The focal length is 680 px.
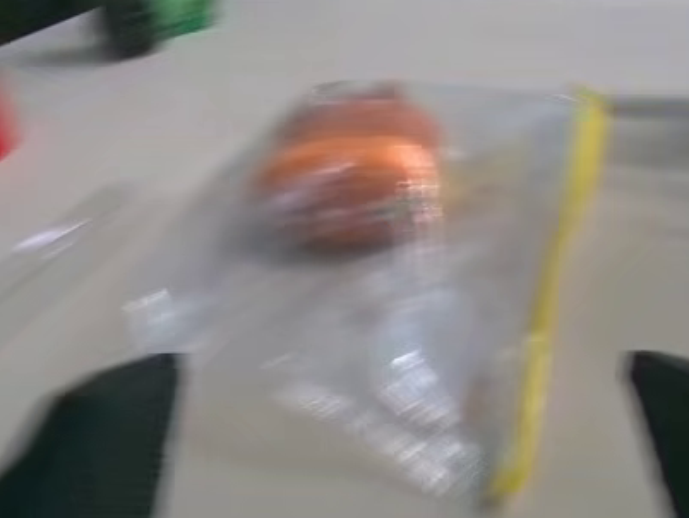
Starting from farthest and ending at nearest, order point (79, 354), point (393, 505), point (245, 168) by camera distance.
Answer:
1. point (245, 168)
2. point (79, 354)
3. point (393, 505)

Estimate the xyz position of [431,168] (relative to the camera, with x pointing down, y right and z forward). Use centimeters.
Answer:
(-3.8, 3.7, 29.4)

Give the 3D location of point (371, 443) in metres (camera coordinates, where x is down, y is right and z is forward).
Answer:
(0.051, 0.007, 0.183)

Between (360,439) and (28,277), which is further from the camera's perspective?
(28,277)

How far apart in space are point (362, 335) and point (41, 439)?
15.8cm

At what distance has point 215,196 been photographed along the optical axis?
0.32 meters

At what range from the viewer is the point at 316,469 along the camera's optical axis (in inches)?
6.95

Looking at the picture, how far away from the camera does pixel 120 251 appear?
0.949 feet

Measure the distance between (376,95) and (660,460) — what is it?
274 millimetres

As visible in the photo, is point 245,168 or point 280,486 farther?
point 245,168

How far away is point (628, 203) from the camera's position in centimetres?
27.7

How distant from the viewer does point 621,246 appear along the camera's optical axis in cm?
25.2

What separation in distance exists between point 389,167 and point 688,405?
0.648ft

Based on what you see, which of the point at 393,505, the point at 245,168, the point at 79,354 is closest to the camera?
the point at 393,505

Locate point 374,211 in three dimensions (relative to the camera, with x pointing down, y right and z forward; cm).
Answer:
(-1.8, 1.2, 27.3)

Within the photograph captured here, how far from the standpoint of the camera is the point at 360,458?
0.18 meters

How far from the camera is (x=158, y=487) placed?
90 millimetres

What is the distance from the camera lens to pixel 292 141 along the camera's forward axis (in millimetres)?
304

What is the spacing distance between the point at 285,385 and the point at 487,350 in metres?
0.06

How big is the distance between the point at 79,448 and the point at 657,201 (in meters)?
0.26

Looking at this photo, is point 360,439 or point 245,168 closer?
point 360,439

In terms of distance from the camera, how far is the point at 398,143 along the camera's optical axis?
28.3cm

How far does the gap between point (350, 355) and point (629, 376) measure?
0.12m
